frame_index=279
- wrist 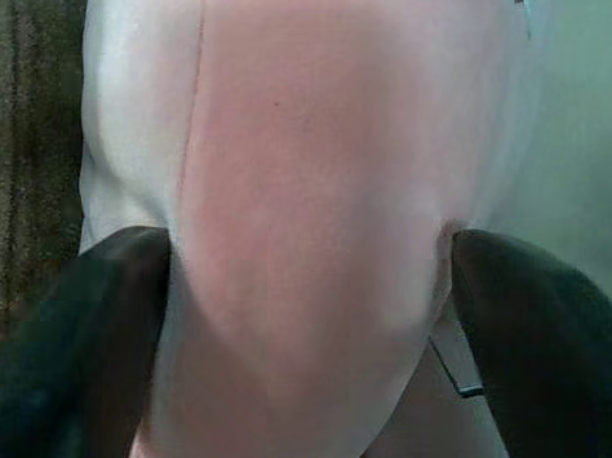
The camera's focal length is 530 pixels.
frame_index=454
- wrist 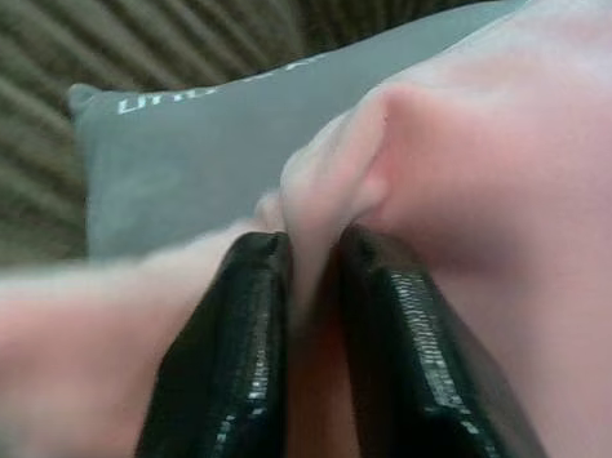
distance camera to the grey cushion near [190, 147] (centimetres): 30.9
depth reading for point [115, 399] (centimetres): 8.5
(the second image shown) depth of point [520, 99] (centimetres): 10.6
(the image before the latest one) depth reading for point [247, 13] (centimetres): 8.3
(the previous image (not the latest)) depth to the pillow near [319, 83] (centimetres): 8.5
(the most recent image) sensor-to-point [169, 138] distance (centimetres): 31.5
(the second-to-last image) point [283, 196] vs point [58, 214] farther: point [58, 214]
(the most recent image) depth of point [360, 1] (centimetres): 52.2
